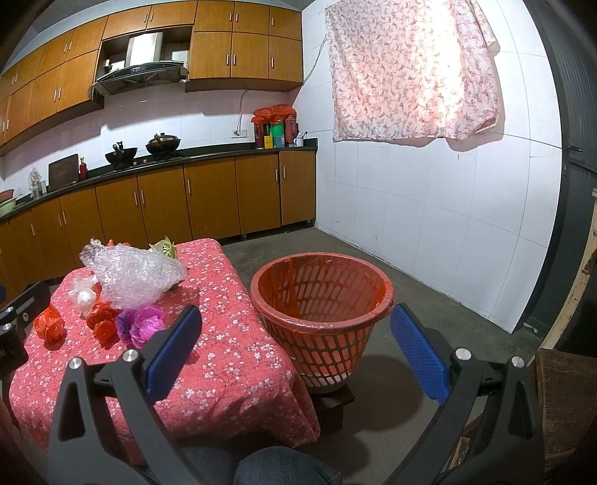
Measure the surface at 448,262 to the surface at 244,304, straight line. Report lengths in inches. 46.0 in
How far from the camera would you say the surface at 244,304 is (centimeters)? 38.2 cm
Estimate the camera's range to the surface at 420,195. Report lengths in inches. 46.0 in
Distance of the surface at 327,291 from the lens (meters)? 0.586 m
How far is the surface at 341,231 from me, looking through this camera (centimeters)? 192.2 cm
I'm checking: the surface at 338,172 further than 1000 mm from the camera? yes
